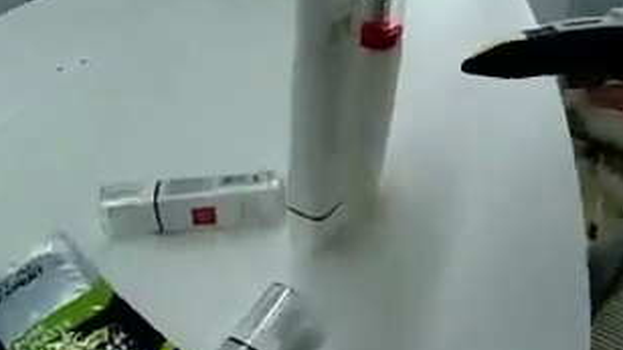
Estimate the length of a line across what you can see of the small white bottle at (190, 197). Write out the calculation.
Real span ≈ 3.4 cm
Endpoints: (188, 176), (193, 229)
Apparent span = √((193 - 188)² + (229 - 176)²) = 53 px
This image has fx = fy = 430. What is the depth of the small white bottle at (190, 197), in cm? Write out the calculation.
Distance = focal length × real span / apparent span = 430 × 3.4 / 53 = 27.6 cm
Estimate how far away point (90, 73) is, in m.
0.484
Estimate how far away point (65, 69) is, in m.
0.503
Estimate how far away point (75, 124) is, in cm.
39.7
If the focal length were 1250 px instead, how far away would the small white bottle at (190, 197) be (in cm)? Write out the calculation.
Distance = focal length × real span / apparent span = 1250 × 3.4 / 53 = 80.2 cm
